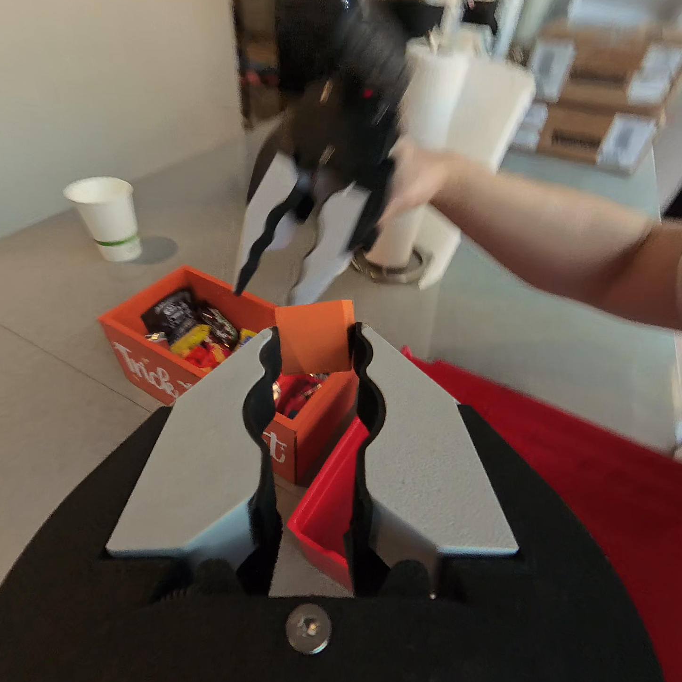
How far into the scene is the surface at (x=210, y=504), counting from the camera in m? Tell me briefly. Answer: It's 0.067 m away.
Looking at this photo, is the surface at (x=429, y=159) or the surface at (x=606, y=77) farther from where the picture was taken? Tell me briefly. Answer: That's the surface at (x=606, y=77).
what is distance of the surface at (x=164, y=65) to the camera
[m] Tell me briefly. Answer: 2.334 m from the camera.
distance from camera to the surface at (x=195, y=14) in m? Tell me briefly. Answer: 2.402 m or so.
